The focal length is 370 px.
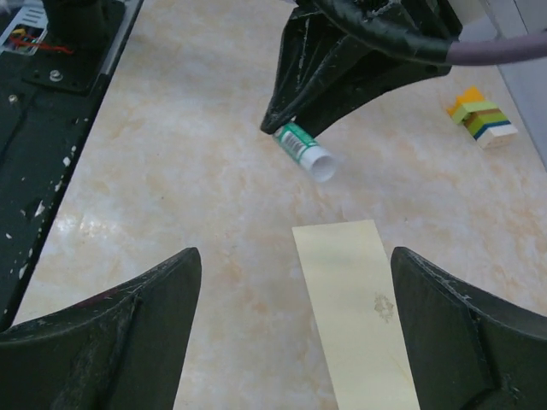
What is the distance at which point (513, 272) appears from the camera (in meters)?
0.47

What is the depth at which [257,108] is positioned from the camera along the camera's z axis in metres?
0.53

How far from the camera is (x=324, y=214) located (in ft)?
1.48

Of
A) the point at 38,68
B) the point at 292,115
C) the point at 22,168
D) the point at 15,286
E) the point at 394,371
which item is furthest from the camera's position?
the point at 38,68

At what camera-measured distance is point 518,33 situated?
0.16 meters

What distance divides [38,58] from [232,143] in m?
0.25

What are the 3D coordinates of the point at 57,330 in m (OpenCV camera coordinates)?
(-0.042, 0.025, 0.076)

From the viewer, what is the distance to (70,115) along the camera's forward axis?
44.8 centimetres

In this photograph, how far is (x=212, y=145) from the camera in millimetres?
473

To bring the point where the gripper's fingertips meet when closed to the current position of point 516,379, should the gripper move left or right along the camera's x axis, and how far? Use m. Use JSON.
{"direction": "right", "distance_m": 0.033}

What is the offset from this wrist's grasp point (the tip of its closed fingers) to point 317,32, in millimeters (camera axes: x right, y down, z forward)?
(20, -134, 91)

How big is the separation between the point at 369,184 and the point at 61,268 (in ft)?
1.20

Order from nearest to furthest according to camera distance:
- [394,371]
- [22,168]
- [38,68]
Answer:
1. [394,371]
2. [22,168]
3. [38,68]

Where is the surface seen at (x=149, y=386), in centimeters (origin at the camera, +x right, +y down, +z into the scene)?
(-3.3, 4.8, 10.1)

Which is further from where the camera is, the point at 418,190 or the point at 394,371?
the point at 418,190

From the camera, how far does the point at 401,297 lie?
13.2cm

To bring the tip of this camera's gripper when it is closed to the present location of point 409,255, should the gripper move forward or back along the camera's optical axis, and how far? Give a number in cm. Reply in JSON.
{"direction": "back", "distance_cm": 1.8}

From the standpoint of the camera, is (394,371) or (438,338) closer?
(438,338)

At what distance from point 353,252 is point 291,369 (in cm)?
15.1

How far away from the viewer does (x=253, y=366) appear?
1.126 feet

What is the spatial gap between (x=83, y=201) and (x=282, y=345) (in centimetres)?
25.0

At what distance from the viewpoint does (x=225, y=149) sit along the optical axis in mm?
474

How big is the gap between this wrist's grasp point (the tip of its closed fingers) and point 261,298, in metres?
0.24

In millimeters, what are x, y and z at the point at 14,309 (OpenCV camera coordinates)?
(-219, 89, 331)

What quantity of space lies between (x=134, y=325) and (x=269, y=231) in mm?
333

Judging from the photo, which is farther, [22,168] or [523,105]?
[523,105]

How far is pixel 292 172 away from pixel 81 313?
0.40m
